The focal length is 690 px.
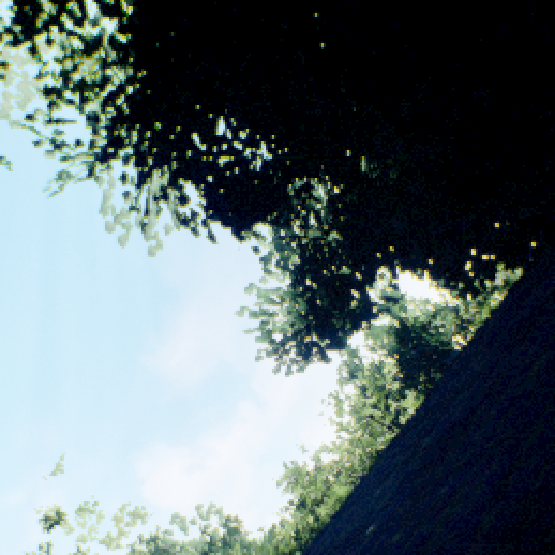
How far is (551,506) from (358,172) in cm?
1409

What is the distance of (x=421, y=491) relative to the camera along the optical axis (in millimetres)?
5886

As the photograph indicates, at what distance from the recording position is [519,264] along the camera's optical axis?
58.5 ft

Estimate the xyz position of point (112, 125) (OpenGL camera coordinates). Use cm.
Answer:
(-318, 284, -1450)

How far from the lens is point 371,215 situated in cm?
1569

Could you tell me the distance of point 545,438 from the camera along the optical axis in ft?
14.5

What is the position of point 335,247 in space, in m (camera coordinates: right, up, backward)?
(1.39, 0.58, -16.15)

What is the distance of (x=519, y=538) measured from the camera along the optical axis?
11.1 feet

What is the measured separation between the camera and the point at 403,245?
49.6 feet

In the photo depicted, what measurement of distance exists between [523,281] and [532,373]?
285 inches

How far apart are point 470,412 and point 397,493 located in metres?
1.21

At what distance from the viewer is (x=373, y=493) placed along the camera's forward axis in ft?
24.8

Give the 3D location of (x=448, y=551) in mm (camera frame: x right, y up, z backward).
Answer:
(1095, -1722, -4036)

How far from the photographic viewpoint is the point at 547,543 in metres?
3.08

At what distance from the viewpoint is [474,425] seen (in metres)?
6.39
